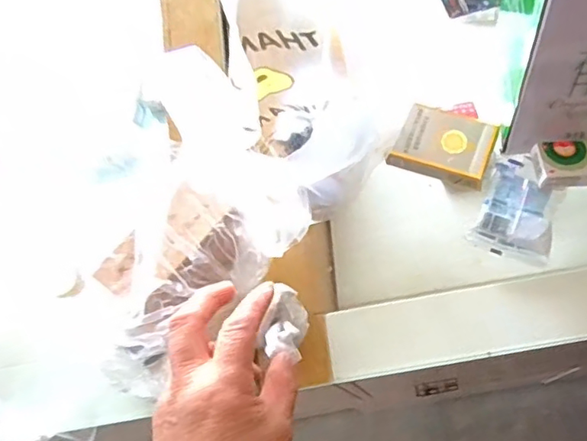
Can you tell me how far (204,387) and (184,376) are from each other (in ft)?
0.065

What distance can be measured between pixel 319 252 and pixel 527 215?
0.215 meters

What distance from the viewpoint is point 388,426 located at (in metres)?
1.227

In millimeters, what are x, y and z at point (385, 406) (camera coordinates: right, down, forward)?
(222, 437, 1239)

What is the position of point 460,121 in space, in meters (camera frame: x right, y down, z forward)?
(0.148, -0.085, 0.466)

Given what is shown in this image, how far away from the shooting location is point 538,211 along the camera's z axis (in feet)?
1.409

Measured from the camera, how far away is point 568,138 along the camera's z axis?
1.436ft

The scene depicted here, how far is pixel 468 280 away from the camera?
1.774 feet

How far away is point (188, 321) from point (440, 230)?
12.16 inches

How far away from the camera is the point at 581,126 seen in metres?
0.437

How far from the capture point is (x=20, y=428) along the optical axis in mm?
444

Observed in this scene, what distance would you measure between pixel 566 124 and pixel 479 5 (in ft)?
0.543

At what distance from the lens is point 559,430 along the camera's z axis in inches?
45.31

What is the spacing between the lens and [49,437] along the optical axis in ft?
1.466

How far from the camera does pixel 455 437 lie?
1.219 metres

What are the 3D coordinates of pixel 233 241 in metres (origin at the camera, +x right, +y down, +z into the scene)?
(-0.038, 0.017, 0.415)
